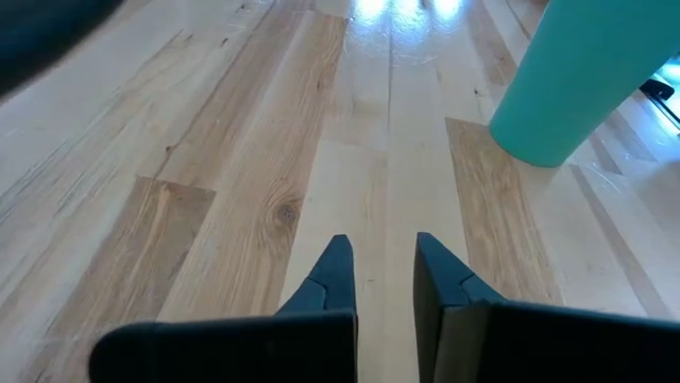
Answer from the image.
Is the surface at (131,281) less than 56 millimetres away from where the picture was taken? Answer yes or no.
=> no
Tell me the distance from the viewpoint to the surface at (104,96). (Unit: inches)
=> 8.2 inches
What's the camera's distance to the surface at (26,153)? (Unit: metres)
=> 0.171 metres
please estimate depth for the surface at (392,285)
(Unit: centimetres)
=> 15.7 centimetres
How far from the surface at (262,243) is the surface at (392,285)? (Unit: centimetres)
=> 6.3 centimetres
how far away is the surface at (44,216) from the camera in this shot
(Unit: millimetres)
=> 150 millimetres
